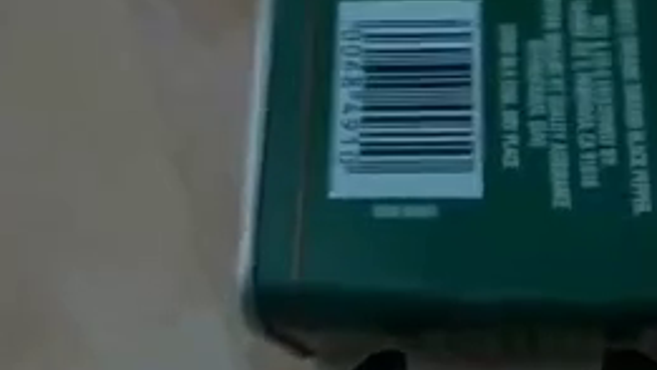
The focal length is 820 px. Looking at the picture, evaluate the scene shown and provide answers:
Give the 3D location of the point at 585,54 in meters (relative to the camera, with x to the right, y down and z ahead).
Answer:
(0.033, -0.017, 0.102)

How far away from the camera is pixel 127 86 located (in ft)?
0.514

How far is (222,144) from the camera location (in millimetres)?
147

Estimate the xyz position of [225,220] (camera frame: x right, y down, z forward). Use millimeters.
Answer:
(-17, 6, 141)

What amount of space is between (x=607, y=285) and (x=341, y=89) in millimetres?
42

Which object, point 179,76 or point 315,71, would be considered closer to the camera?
point 315,71

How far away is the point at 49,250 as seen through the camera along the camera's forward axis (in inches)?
5.81

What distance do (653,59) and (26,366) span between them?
4.31 inches

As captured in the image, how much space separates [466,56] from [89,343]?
7.9 cm

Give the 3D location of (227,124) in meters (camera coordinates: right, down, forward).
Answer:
(-0.017, -0.010, 0.148)

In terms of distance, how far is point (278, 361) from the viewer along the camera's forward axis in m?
0.129

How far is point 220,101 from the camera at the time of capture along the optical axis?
0.492ft

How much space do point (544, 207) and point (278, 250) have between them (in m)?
0.033

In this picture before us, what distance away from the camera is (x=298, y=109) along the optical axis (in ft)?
0.355

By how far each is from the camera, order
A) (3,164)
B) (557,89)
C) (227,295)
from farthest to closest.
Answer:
1. (3,164)
2. (227,295)
3. (557,89)

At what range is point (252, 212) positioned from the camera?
105 mm

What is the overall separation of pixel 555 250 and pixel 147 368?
7.3 centimetres

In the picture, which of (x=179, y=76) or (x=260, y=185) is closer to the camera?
(x=260, y=185)

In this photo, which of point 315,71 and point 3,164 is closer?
point 315,71

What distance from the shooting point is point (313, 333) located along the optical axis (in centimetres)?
10.4

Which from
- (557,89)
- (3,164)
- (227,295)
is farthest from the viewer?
(3,164)

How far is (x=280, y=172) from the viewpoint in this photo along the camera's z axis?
0.105m
